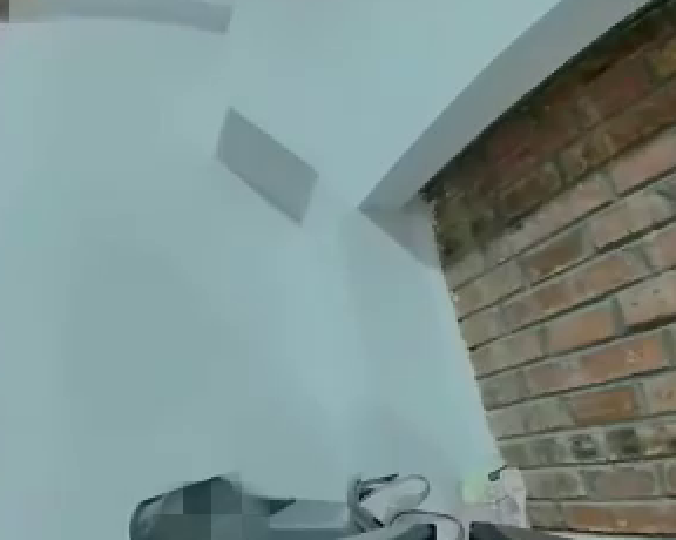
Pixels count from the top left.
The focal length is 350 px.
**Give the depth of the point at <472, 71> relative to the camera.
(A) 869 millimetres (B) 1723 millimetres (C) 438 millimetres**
(C)

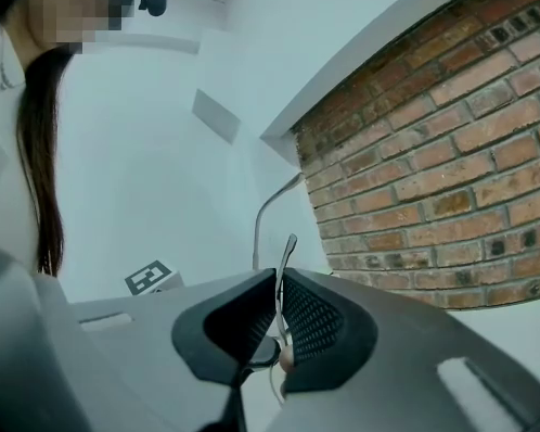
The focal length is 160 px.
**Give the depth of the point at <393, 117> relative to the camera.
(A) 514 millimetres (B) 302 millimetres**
(B)

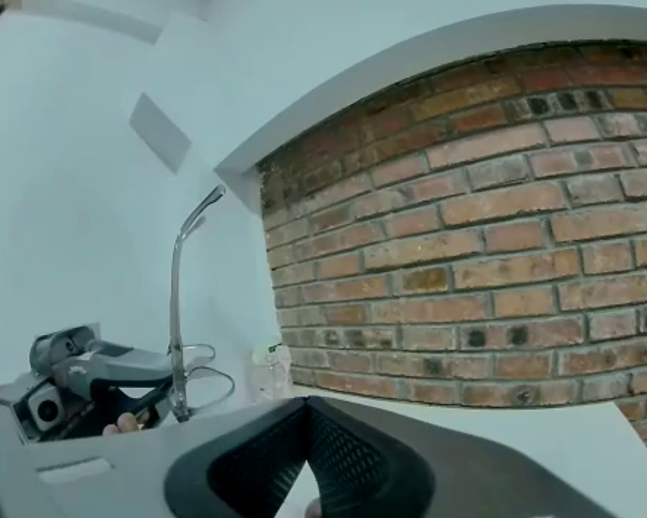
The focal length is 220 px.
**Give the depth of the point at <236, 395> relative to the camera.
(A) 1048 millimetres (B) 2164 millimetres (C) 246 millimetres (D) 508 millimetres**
(D)

